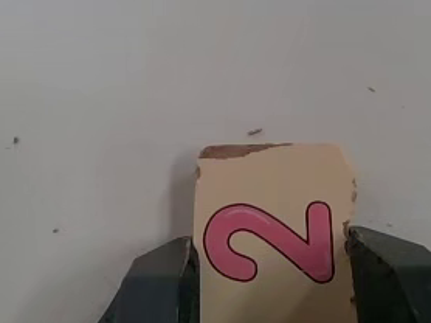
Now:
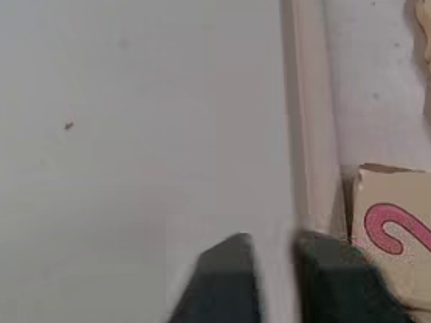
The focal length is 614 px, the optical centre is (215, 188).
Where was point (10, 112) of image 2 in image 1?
out of view
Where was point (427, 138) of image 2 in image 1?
out of view
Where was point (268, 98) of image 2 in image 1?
out of view
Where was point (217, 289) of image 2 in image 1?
on the gripper
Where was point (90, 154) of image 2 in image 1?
out of view
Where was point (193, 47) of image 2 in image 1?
out of view
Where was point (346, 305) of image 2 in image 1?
on the gripper
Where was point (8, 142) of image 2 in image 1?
out of view
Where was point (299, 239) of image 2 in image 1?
on the gripper
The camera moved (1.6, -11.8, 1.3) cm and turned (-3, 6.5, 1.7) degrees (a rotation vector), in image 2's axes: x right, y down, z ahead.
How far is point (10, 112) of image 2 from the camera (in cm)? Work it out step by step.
In image 1: out of view, so can't triangulate
Estimated depth: about 15.6 cm
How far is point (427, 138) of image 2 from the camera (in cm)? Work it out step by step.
In image 1: out of view, so can't triangulate
Estimated depth: about 16.0 cm
